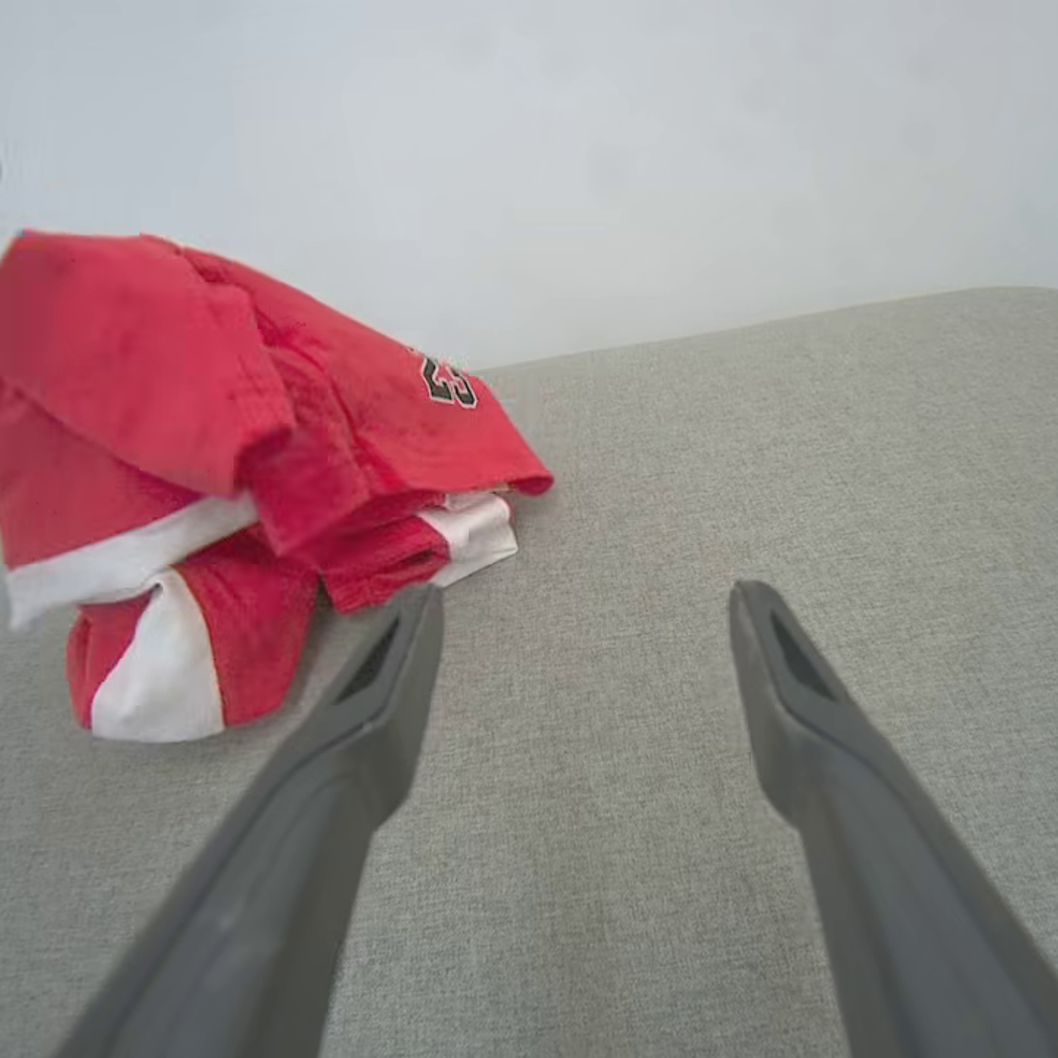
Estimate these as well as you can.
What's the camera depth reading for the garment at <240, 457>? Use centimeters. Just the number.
20.9
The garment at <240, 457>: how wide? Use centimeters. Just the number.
13.8
